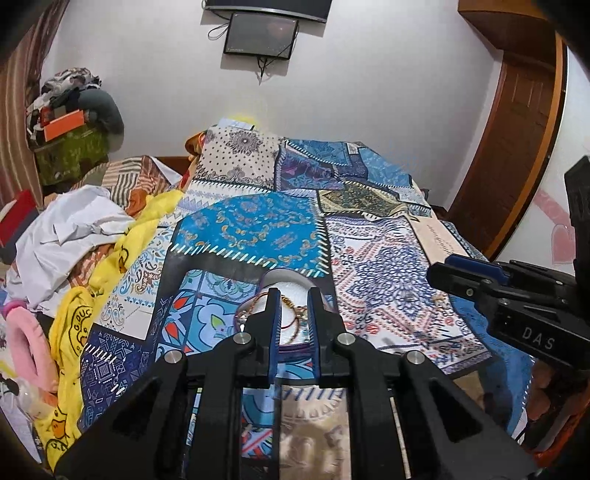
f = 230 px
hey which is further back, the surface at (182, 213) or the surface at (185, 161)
surface at (185, 161)

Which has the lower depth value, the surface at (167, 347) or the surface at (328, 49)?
surface at (167, 347)

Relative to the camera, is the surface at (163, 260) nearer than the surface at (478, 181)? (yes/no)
Yes

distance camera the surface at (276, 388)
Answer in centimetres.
16.9

